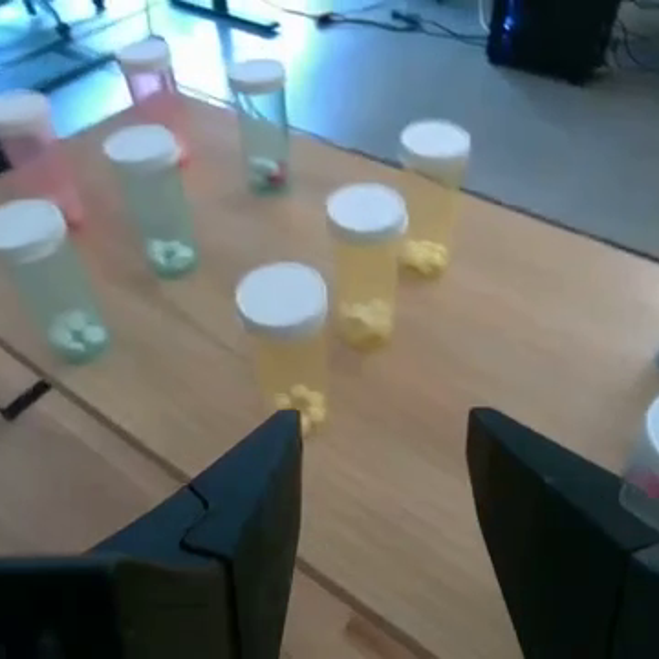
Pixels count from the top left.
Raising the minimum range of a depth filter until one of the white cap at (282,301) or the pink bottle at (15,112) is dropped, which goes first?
the white cap

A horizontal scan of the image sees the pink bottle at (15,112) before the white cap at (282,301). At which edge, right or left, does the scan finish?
right

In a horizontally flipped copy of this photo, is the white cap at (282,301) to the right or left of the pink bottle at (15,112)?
left

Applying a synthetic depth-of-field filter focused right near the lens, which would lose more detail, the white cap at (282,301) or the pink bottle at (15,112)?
the pink bottle

